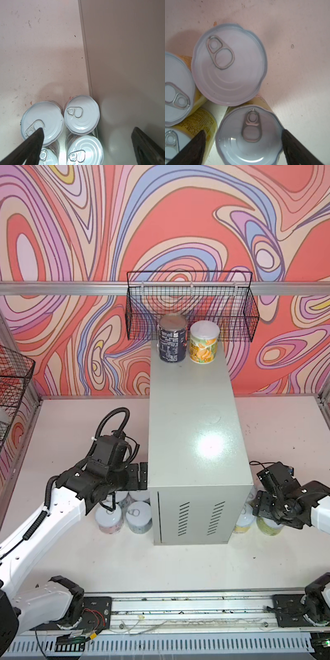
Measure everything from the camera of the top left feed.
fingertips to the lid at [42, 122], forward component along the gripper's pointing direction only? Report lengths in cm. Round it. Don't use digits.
six centimetres
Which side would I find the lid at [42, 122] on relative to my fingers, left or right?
left
